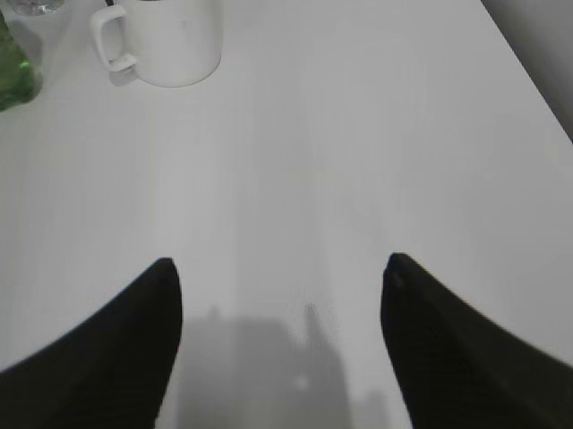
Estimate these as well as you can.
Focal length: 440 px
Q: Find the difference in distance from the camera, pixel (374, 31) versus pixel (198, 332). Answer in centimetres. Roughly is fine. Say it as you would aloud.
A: Eighteen centimetres.
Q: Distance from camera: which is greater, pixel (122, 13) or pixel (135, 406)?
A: Pixel (122, 13).
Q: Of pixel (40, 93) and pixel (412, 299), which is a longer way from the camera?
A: Pixel (40, 93).
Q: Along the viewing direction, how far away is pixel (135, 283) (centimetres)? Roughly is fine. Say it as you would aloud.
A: Ten centimetres.
